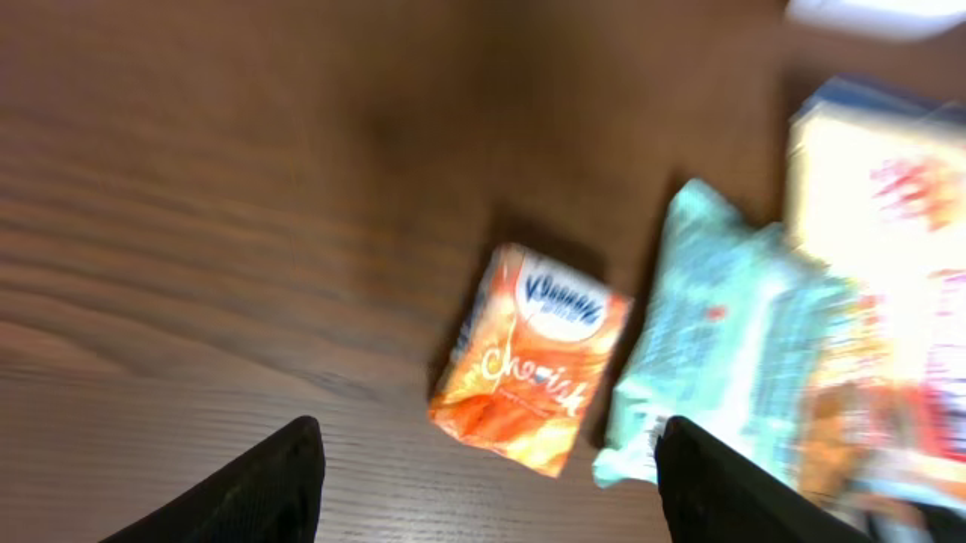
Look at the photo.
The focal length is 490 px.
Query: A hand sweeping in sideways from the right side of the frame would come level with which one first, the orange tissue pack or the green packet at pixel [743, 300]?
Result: The green packet.
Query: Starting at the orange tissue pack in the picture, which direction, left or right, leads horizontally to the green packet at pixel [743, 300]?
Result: Right.
